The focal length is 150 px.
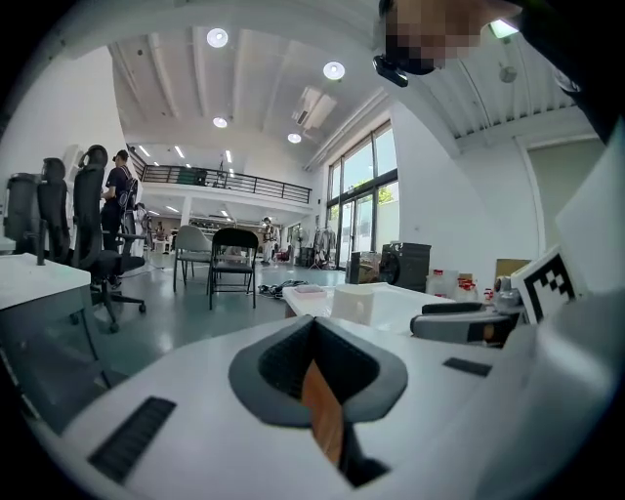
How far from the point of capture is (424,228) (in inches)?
86.33

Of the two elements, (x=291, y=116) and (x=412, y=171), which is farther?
(x=291, y=116)

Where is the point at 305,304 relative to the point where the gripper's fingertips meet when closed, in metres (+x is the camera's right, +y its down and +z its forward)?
(-0.027, 0.119, 0.317)

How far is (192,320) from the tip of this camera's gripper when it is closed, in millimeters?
1345

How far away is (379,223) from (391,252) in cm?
187.1

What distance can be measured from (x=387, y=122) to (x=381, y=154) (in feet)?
3.46

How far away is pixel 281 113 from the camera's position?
415.3 cm

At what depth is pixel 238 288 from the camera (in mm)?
1860

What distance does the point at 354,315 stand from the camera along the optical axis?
0.26m

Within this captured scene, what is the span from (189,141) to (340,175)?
6.04 m

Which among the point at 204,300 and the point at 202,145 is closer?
the point at 204,300

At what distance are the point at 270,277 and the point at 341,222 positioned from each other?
320.3 cm

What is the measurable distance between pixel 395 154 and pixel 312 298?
4192 mm

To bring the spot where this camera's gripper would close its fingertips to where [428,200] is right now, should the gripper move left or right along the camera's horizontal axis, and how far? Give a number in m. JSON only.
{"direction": "right", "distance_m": 2.028}

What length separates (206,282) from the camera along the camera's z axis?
1.94 metres

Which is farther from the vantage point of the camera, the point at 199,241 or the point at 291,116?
the point at 291,116

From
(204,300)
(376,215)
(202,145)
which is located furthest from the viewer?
(202,145)

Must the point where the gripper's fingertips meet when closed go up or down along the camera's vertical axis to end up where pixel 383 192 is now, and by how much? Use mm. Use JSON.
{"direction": "up", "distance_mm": 1476}

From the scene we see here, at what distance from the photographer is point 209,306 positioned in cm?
116.9

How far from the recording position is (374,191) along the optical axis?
3.63 meters

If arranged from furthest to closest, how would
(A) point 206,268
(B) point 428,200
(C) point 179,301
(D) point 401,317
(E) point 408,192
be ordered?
(A) point 206,268 > (E) point 408,192 > (B) point 428,200 > (C) point 179,301 > (D) point 401,317

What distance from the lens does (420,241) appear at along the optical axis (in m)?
2.25

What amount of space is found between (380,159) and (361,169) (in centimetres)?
76.8

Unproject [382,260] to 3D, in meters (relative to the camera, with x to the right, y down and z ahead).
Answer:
(1.106, 0.203, 2.164)

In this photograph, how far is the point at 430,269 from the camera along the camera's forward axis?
205.7cm

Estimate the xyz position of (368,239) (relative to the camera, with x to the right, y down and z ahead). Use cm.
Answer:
(154.7, -20.4, 382.8)

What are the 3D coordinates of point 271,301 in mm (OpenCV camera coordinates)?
(-460, 632, 1632)
